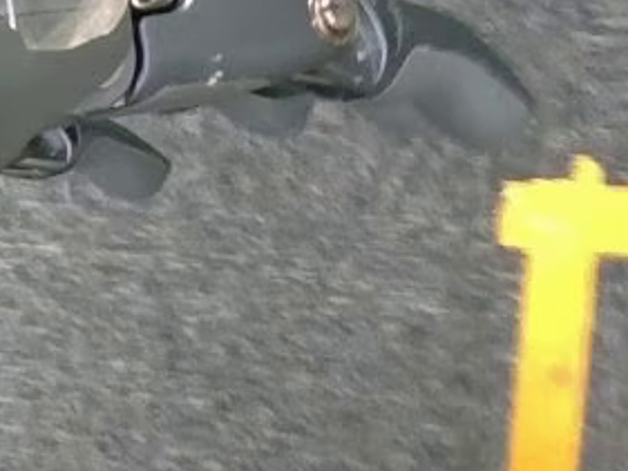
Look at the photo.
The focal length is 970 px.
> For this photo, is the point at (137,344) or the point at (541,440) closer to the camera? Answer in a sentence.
The point at (137,344) and the point at (541,440) differ in depth, and the closer of them is the point at (541,440).
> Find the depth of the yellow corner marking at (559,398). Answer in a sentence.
The camera sees the yellow corner marking at (559,398) at a depth of 0.36 metres.
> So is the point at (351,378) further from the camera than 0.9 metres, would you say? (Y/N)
N
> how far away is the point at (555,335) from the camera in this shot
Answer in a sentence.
As far as I can tell, the point at (555,335) is 0.37 metres from the camera.
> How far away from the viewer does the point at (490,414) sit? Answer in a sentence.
As far as I can tell, the point at (490,414) is 0.37 metres from the camera.
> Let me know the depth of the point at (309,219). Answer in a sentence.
Measured from the camera, the point at (309,219) is 0.40 metres away.
